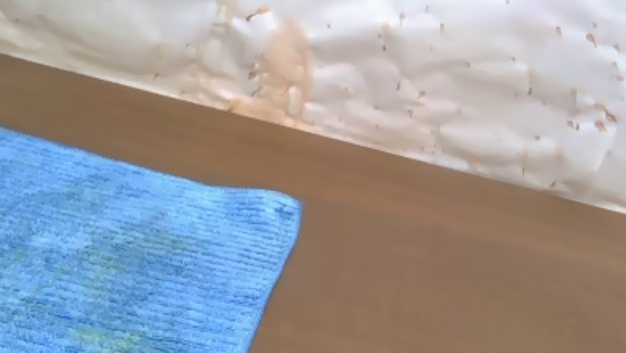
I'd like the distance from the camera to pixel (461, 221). 51 cm.
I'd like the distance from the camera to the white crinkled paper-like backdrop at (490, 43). 56 cm.
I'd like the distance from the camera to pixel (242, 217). 43 cm.
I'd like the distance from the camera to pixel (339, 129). 62 cm.
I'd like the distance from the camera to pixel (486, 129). 59 cm.
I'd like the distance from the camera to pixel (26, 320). 30 cm.
